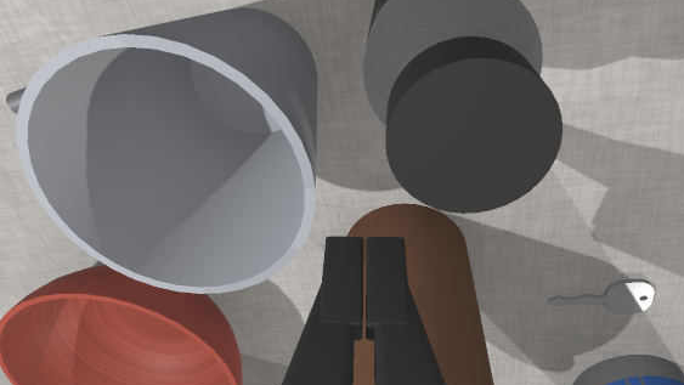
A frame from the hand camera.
Prompt: The bottle at 458,89: left or right of the hand?
Response: Right!

Prompt: find the forward offset of the cup at 179,148 from the fingertips along the gripper's pointing direction
Roughly is fine.
Response: About 7 centimetres.

Prompt: What's the camera's distance to point 582,375? Roughly is fine.
Response: Maybe 29 centimetres.

Prompt: How far apart sideways are the gripper tips and the bowl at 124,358, and in what direction? Roughly is fine.
Response: About 15 centimetres to the left.

Prompt: Would the tool's pointing direction hit within 4.2 centimetres of the cup at 179,148?
Response: No.

Prompt: How much approach distance remains between the fingertips and the key? Roughly is fine.
Response: It's 7 centimetres.

Prompt: Figure out whether the key lies left or right of the hand.
Response: Right, that's it.

